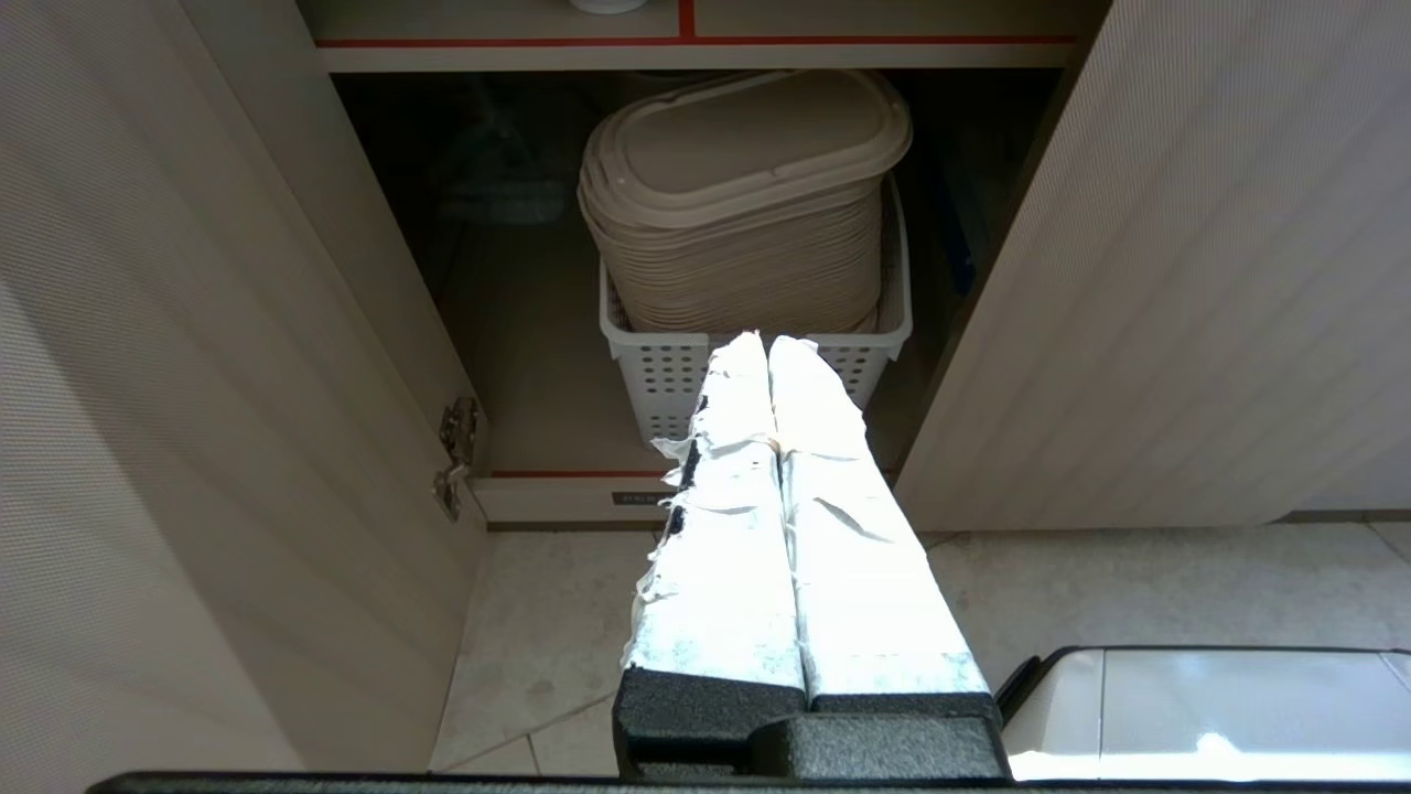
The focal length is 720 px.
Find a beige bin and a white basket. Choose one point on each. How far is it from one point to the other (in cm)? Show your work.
Beige bin: pixel (736, 163), depth ≈ 51.0 cm
White basket: pixel (664, 360), depth ≈ 61.4 cm
Offset in the image plane ≈ 14.5 cm
Depth offset = 61.4 - 51.0 = 10.4 cm
Total distance = √(offset in the image plane² + depth offset²) = √(14.5² + 10.4²) = 17.8 cm
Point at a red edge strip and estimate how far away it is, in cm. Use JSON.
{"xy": [629, 40], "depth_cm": 43.2}
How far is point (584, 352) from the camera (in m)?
0.829
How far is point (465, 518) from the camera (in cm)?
67.0
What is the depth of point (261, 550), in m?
0.387
